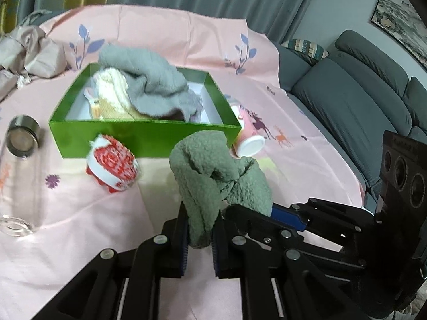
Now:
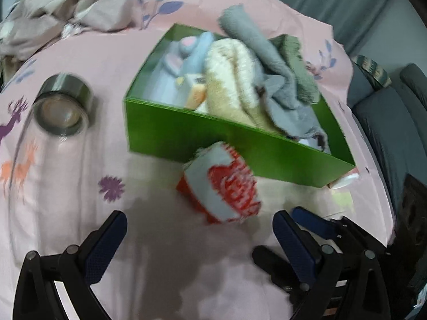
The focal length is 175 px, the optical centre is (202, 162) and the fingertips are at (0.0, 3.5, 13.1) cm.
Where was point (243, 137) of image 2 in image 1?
[122, 128]
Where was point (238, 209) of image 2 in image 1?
[116, 173]
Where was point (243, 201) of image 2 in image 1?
[117, 167]
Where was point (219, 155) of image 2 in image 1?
[100, 142]
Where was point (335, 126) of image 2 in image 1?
[224, 102]
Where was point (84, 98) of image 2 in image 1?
[33, 128]
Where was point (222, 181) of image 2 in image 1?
[101, 156]
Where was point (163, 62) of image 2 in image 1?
[84, 94]
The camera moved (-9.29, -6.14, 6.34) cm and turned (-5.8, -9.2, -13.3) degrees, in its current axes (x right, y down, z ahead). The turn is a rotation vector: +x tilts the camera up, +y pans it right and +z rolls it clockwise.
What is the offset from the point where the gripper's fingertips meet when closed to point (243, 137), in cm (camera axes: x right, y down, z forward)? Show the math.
In image 1: (122, 128)
Lens distortion: too large to triangulate
Depth ≈ 13.3 cm
Right of the camera = (x − centre x) × depth / focal length = (243 − 202) × 13.3 / 175 = 3.1 cm
Down from the camera = (y − centre y) × depth / focal length = (137 − 162) × 13.3 / 175 = -1.9 cm
From the fingertips = (right, down, depth) − fingertips = (3.1, -1.9, 13.3) − (0.0, 3.5, 13.1) = (3.1, -5.4, 0.2) cm
Between the fingers? no
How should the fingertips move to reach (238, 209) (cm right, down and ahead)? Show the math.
In image 1: (116, 173)
Lens distortion: too large to triangulate
Depth ≈ 13.0 cm
Right of the camera ≈ 2.8 cm
Down from the camera ≈ 3.6 cm
From the fingertips = (right, down, depth) − fingertips = (2.8, 3.6, 13.0) − (0.0, 3.5, 13.1) = (2.8, 0.1, -0.1) cm
Between the fingers? maybe
